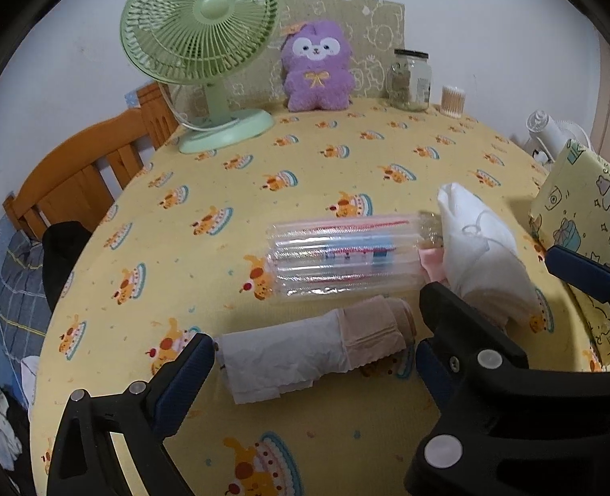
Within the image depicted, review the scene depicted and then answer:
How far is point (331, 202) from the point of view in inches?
7.85

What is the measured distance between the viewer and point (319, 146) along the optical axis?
28.8 centimetres

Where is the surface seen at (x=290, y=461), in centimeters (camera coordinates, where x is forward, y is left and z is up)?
(7.7, 0.7, -9.1)

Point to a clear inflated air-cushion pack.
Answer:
(347, 258)

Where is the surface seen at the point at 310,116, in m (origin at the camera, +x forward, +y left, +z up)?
(0.395, -0.007, 0.233)

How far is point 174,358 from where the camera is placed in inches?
4.54

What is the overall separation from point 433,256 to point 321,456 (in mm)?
120

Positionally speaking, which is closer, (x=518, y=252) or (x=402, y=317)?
(x=402, y=317)

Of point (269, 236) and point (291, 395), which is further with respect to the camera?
point (269, 236)

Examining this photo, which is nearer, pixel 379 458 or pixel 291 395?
pixel 379 458

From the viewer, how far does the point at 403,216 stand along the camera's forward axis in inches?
7.12

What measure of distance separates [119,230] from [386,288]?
26.4 centimetres

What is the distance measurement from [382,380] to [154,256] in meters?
0.187

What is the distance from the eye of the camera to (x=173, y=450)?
0.255ft

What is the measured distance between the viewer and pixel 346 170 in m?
0.238

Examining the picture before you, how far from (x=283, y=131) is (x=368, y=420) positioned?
14.45 inches

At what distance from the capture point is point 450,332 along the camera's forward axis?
64 mm

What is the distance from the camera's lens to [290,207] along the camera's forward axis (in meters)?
0.199
